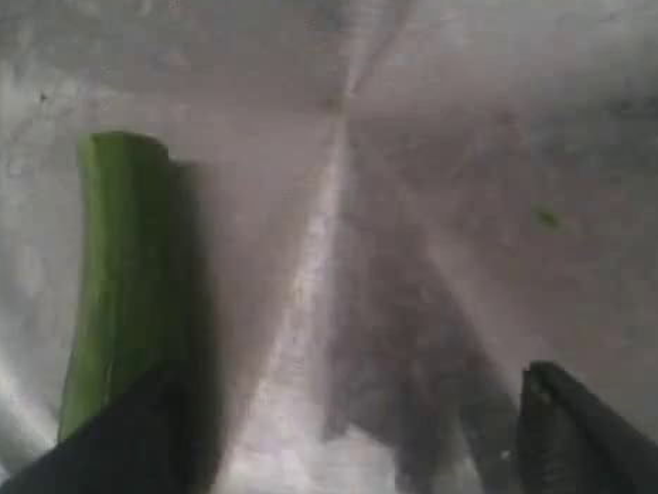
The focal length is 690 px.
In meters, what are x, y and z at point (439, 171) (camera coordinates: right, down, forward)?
(0.030, -0.021, 0.189)

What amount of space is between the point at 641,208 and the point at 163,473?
136 mm

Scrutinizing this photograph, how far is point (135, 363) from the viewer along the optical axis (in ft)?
0.58

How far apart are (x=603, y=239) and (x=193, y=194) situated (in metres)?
0.11

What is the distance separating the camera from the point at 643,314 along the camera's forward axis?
17.4cm

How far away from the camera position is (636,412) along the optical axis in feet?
0.56

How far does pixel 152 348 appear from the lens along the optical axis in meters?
0.18

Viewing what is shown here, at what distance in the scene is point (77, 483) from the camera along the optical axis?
8.1 cm

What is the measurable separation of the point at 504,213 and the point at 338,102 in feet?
0.18

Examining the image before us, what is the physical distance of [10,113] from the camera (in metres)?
0.21

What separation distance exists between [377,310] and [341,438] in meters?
0.03

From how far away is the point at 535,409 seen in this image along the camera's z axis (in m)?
0.11

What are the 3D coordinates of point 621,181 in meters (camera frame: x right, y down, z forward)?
(0.077, -0.017, 0.181)

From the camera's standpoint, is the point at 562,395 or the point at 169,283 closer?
the point at 562,395

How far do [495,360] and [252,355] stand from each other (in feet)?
0.21

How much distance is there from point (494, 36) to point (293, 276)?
8.7cm

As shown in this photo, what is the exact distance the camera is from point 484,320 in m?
0.18

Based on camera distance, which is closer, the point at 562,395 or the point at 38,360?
the point at 562,395

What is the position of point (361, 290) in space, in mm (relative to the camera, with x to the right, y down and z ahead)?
(9, 12, 187)

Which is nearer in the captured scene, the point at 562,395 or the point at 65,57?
the point at 562,395

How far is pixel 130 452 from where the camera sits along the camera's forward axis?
0.09 meters
